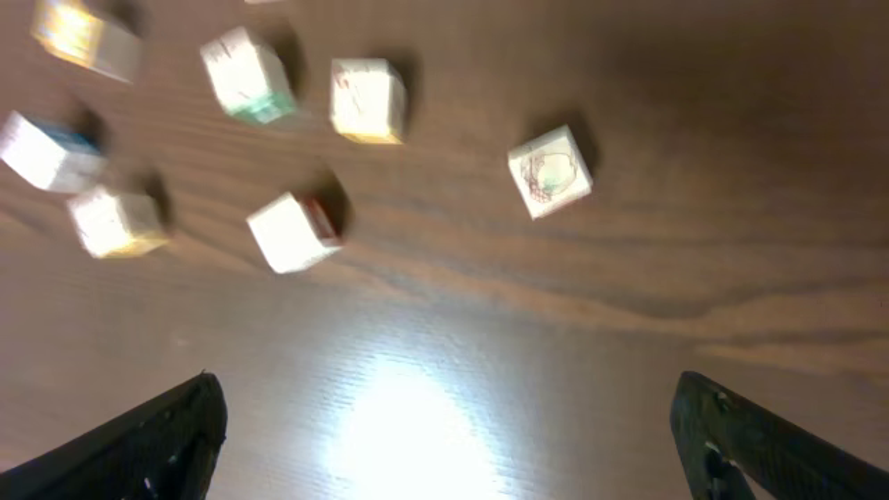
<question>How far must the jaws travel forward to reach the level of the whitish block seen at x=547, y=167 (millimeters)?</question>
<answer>The whitish block seen at x=547, y=167: 131 millimeters.</answer>
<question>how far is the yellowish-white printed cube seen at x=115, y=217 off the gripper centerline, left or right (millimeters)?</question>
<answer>Just about 187 millimeters left.</answer>
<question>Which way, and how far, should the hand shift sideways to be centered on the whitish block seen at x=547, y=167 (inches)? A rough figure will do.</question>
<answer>Maybe 2 inches right.</answer>
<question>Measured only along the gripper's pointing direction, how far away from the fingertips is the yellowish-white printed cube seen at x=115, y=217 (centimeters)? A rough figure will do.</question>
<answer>17 centimeters along the approach axis.</answer>
